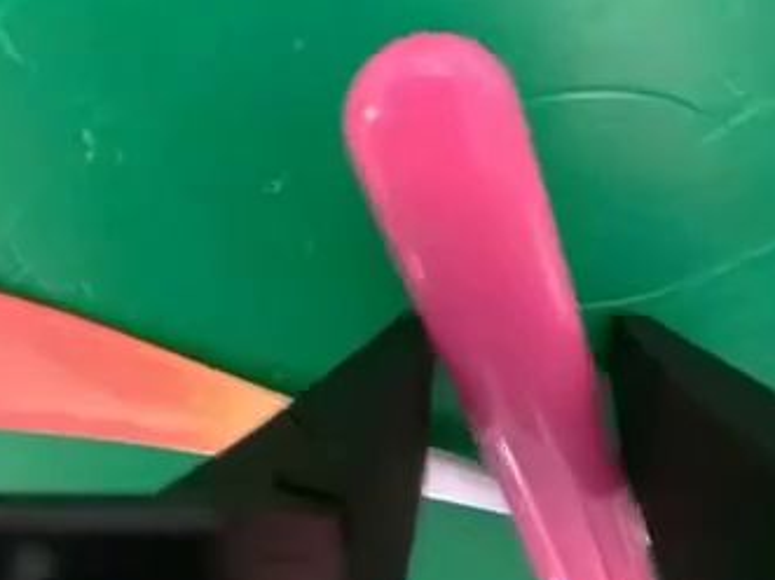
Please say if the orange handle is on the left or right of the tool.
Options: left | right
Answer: left
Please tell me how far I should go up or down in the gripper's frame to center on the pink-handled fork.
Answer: up 1.6 cm
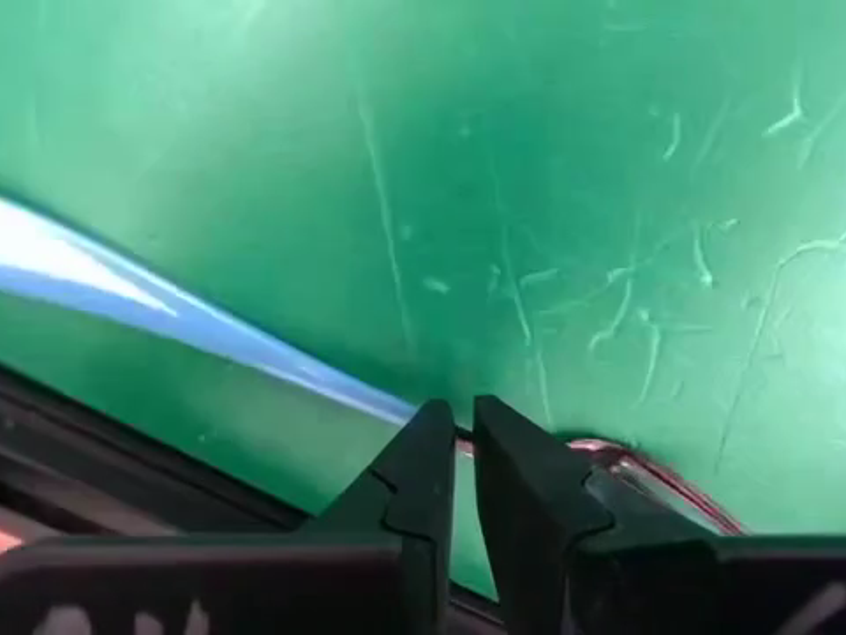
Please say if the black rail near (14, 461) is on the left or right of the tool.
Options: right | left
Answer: left
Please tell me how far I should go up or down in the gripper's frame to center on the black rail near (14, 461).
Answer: down 0.6 cm
